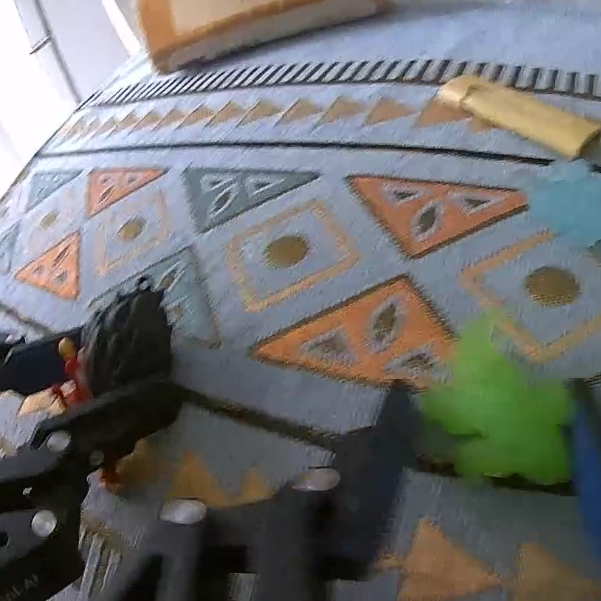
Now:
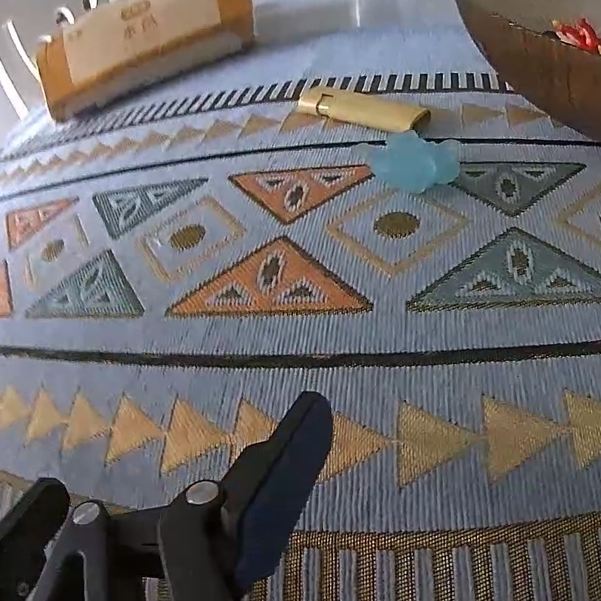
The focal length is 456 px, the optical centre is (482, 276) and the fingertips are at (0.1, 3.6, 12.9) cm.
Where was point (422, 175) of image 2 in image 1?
[590, 220]
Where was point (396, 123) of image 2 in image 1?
[560, 139]
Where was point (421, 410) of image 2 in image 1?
[548, 551]
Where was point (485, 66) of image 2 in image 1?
out of view
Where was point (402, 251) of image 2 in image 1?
[555, 327]
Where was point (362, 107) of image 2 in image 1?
[519, 110]
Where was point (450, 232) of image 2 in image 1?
out of view
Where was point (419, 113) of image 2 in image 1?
[590, 132]
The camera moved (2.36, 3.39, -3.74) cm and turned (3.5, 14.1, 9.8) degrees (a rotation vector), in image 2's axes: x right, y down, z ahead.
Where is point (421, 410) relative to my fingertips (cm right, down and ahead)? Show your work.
In image 1: (548, 551)
Lens distortion: too large to triangulate
Depth by eye ≈ 13.8 cm
Right of the camera ≈ -1.9 cm
Down from the camera ≈ 4.2 cm
Offset = (right, down, depth) − fingertips = (-1.9, 4.2, 13.8) − (0.1, 3.6, 12.9) = (-2.0, 0.6, 0.9) cm
Would the fingertips close on that exact spot? maybe
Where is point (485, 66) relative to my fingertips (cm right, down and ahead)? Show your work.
In image 1: out of view, so can't triangulate
Depth by eye ≈ 30.4 cm
Right of the camera ≈ 0.2 cm
Down from the camera ≈ -15.1 cm
Offset = (right, down, depth) − fingertips = (0.2, -15.1, 30.4) − (0.1, 3.6, 12.9) = (0.1, -18.7, 17.5) cm
Would the fingertips close on that exact spot? no
